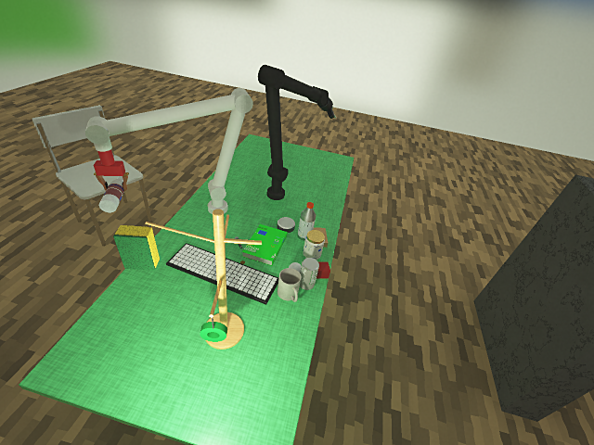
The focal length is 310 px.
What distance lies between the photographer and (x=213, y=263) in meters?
1.24

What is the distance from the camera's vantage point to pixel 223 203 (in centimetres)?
150.1

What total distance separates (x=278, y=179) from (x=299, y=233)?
316 millimetres

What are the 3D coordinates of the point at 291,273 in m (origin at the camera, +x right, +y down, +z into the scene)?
(-0.019, 0.192, 1.183)

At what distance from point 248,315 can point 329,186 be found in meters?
0.96

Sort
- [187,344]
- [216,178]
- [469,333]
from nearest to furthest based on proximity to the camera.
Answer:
[187,344] < [216,178] < [469,333]

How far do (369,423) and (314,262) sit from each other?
1.07 metres

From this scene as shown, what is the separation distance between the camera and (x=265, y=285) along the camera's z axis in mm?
1191

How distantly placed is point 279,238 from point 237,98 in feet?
1.96

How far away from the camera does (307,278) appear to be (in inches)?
46.04

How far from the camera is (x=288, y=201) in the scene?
1653mm

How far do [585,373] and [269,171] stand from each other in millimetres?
1735

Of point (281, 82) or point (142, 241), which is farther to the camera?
point (281, 82)

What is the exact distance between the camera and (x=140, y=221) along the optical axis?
2.59 metres

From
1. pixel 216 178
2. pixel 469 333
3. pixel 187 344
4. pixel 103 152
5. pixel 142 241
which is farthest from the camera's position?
pixel 469 333

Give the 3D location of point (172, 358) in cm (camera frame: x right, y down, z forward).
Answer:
(-38.3, 41.8, 95.5)

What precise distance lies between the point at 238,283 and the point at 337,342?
105.8 centimetres

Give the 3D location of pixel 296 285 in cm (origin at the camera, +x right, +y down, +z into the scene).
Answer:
(-0.2, 22.6, 112.3)

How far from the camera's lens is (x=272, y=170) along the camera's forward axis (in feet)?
5.12

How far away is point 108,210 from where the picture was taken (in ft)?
3.96

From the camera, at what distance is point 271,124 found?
1.34 metres

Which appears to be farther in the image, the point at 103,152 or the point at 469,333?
the point at 469,333
